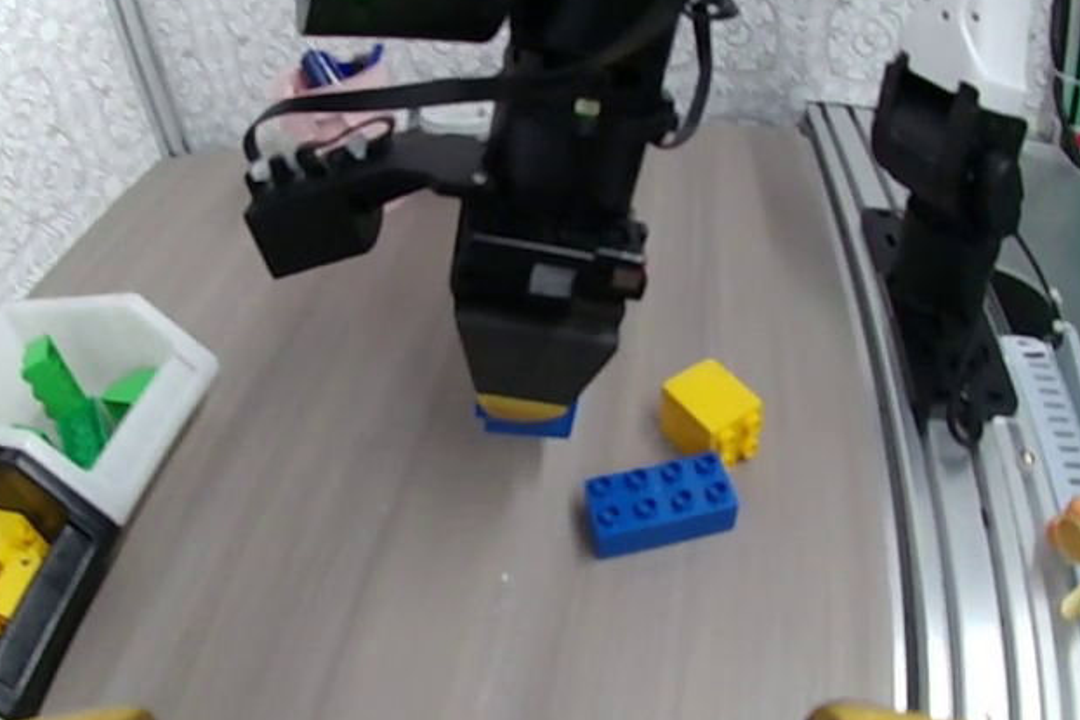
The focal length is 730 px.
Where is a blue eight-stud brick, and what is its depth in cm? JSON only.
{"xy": [658, 507], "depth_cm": 29.5}
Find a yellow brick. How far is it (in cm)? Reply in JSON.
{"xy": [711, 410], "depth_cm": 31.2}
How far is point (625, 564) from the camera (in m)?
0.30
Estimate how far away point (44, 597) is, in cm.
29.4
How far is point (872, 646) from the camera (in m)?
0.25
